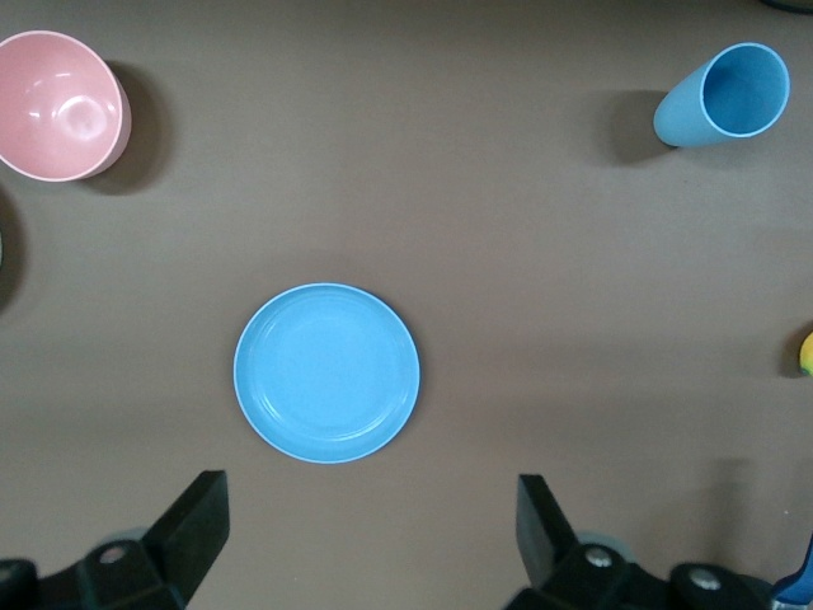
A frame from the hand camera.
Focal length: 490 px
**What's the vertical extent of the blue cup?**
The blue cup stands 10.1 centimeters high.

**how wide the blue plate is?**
For the blue plate, the width is 19.9 centimeters.

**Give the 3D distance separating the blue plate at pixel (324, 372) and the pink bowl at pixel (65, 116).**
distance from the blue plate at pixel (324, 372) to the pink bowl at pixel (65, 116) is roughly 37.6 centimeters

